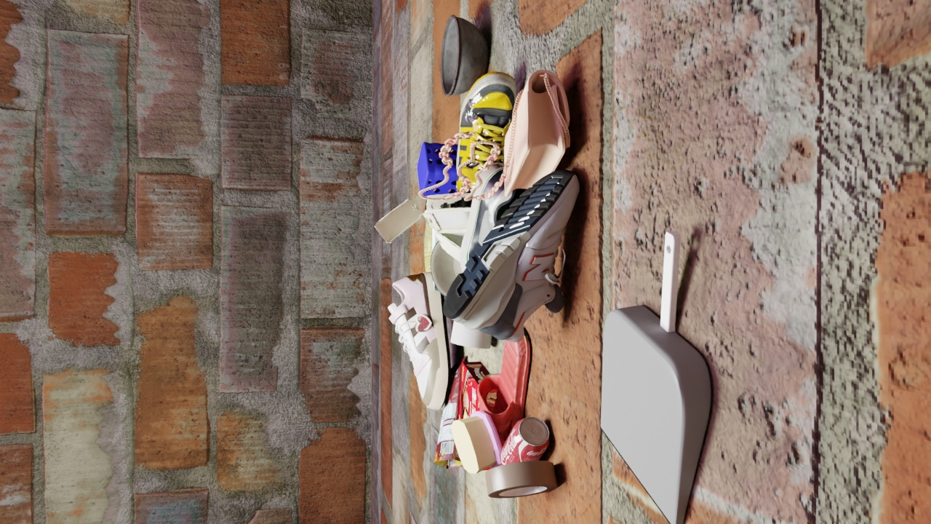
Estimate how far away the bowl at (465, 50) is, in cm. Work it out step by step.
Edge pixels: (455, 16), (448, 96)
True size parallel to the image plane ≈ 15.0 cm
Apparent size = √((455 − 448)² + (96 − 16)²) = 80 px
Focal length ≈ 670 px
Depth = focal length × true size / apparent size = 670 × 15.0 / 80 = 125.6 cm
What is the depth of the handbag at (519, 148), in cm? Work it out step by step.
Edge pixels: (420, 198), (563, 89)
True size parallel to the image plane ≈ 23.3 cm
Apparent size = √((563 − 420)² + (198 − 89)²) = 180 px
Depth = focal length × true size / apparent size = 670 × 23.3 / 180 = 86.7 cm
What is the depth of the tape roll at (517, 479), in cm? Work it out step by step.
Edge pixels: (486, 484), (555, 474)
True size parallel to the image plane ≈ 9.4 cm
Apparent size = √((555 − 486)² + (484 − 474)²) = 70 px
Depth = focal length × true size / apparent size = 670 × 9.4 / 70 = 90.0 cm
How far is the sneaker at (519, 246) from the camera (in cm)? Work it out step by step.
Edge pixels: (576, 175), (481, 334)
True size parallel to the image plane ≈ 23.7 cm
Apparent size = √((576 − 481)² + (334 − 175)²) = 185 px
Depth = focal length × true size / apparent size = 670 × 23.7 / 185 = 85.8 cm
